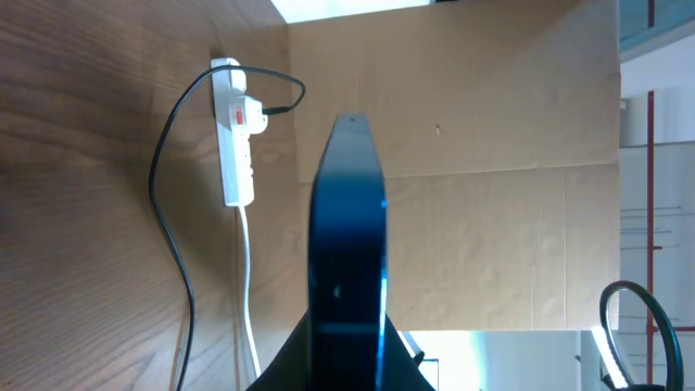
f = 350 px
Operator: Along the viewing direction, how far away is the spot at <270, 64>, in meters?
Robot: 0.768 m
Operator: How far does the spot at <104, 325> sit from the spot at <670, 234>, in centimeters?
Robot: 363.9 cm
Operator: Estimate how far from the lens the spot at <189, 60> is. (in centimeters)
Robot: 44.2 cm
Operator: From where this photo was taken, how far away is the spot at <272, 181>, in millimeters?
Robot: 729 mm
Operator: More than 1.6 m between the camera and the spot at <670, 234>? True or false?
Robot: True
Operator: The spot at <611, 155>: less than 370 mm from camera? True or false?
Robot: False
